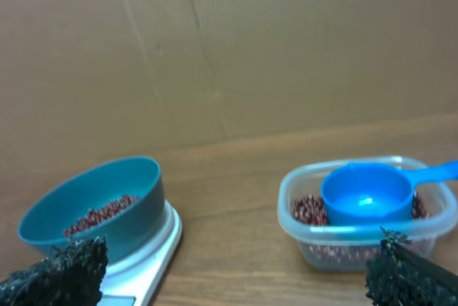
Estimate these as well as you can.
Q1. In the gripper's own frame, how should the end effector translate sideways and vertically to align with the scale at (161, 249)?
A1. left 10.1 cm; down 18.0 cm

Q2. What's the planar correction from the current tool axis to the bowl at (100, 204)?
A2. left 21.4 cm; down 17.1 cm

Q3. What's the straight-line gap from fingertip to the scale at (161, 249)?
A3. 27.9 cm

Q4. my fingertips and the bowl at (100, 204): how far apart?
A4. 38.3 cm

